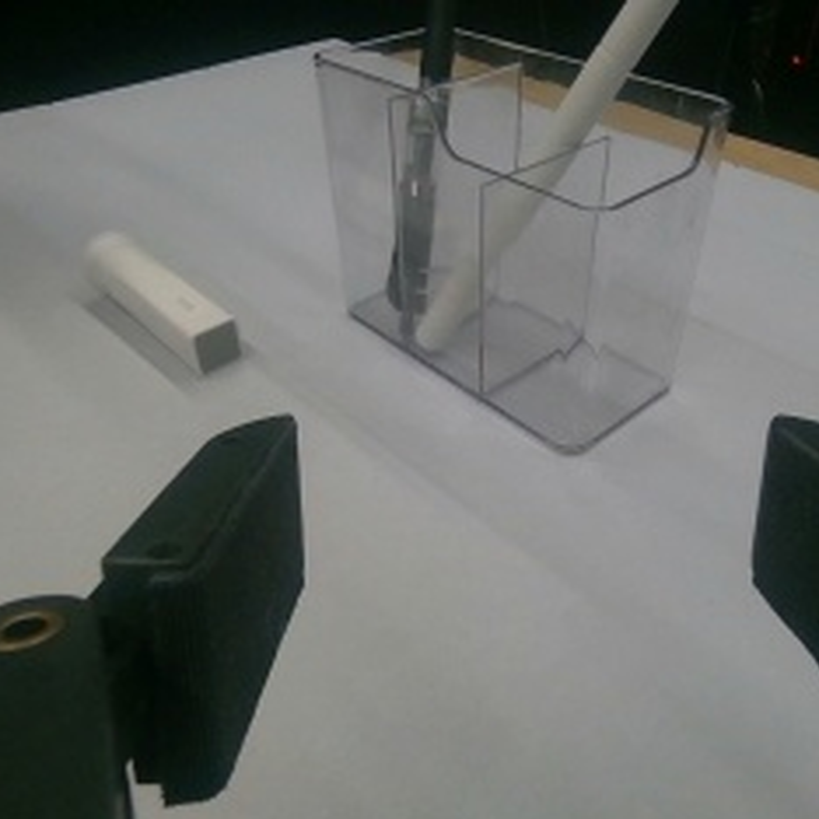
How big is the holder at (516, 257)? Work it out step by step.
Physical size ≈ 13.0 cm
Opposite edges: (335, 202), (691, 279)
Apparent size = √((691 - 335)² + (279 - 202)²) = 364 px
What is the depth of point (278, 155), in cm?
46.3
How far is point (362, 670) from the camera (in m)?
0.189
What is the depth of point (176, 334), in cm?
28.0
